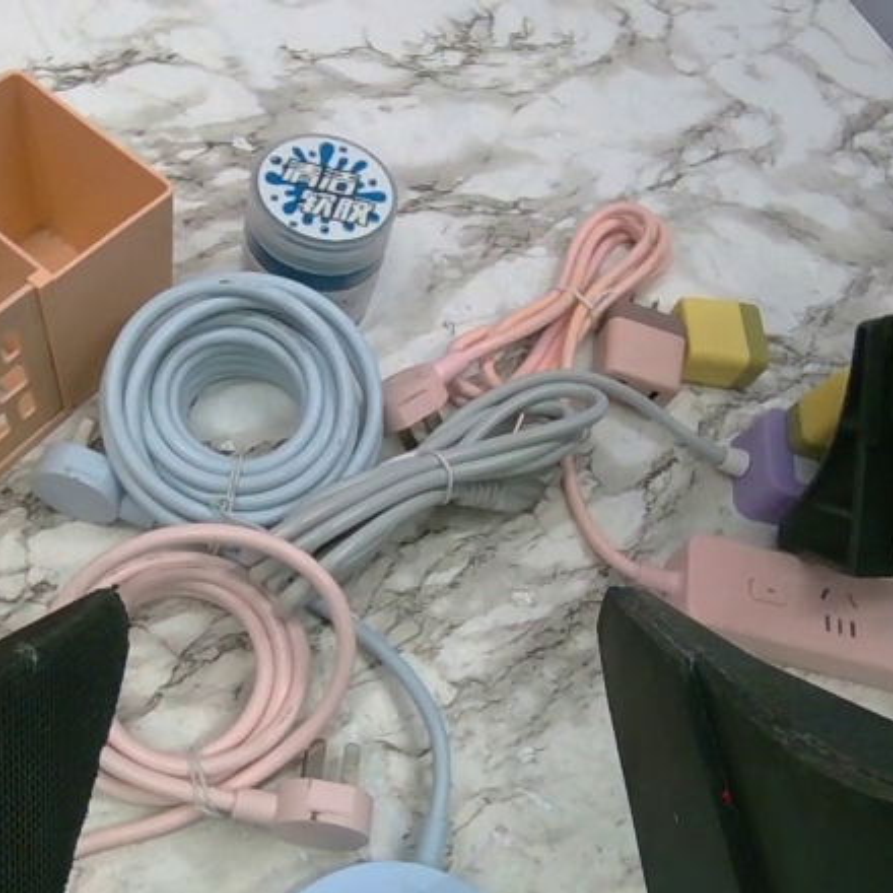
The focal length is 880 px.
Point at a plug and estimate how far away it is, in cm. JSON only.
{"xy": [323, 820], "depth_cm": 30.0}
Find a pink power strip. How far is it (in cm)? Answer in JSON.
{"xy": [867, 630], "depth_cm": 39.4}
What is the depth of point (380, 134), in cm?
49.5
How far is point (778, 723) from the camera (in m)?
0.087
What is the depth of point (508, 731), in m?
0.365
